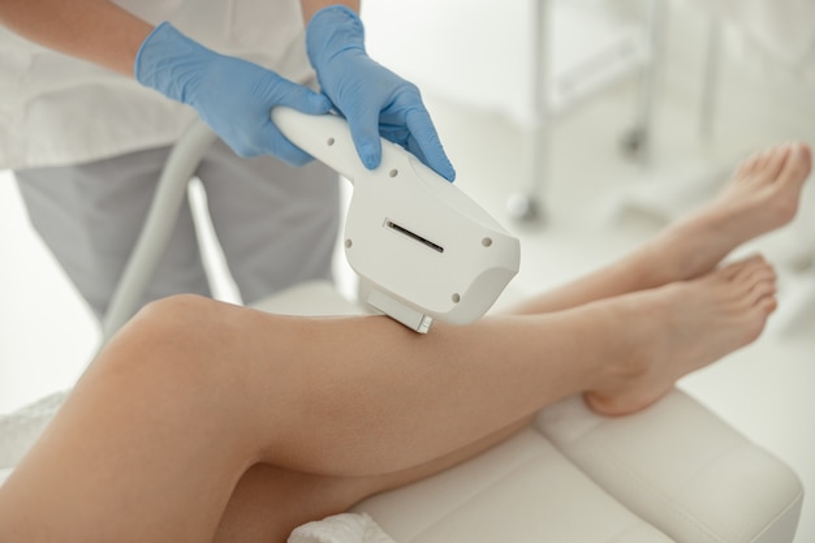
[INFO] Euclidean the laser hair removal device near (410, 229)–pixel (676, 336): 0.38 meters
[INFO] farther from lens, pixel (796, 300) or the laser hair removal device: pixel (796, 300)
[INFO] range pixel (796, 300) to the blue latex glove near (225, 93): 0.92 meters
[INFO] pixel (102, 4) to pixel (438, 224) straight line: 0.42 meters
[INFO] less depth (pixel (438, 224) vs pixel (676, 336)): pixel (438, 224)
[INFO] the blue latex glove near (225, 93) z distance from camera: 1.41 meters
